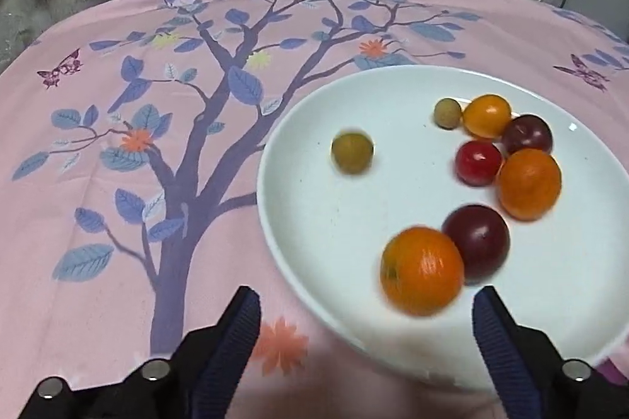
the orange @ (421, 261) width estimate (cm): 3.9
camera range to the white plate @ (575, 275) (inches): 8.5
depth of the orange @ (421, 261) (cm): 17.2
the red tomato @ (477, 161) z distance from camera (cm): 24.4
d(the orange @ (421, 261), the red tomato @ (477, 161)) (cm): 10.0
